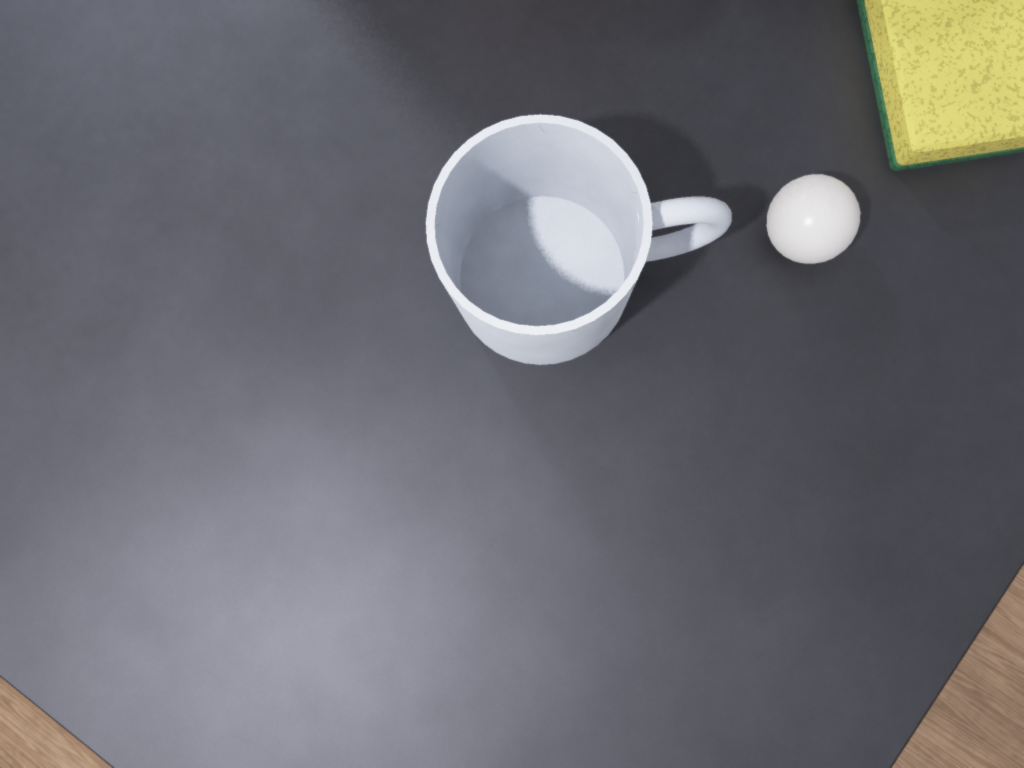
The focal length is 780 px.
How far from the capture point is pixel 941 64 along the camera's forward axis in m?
0.34

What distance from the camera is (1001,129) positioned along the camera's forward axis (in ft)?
1.09

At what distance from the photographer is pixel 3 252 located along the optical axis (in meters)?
0.38

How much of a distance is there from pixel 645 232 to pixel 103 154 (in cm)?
27.4

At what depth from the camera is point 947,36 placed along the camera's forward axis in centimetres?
33.9

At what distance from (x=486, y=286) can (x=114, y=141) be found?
7.80 inches

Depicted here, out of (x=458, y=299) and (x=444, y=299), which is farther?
(x=444, y=299)

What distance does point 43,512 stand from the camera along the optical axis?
36.3cm

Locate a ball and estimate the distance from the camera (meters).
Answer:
[813, 219], 0.322 meters

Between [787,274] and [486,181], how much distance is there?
0.14 meters

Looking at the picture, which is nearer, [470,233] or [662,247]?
[662,247]

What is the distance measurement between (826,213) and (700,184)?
6.4 centimetres

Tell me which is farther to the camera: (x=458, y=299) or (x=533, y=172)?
(x=533, y=172)

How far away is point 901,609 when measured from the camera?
0.34 meters

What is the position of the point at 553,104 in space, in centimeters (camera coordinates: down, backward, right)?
(-13.3, -37.1, 2.0)

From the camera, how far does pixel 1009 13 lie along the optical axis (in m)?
0.34

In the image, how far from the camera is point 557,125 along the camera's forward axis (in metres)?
0.28

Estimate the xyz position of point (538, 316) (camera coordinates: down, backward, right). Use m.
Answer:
(-0.031, -0.356, 0.012)
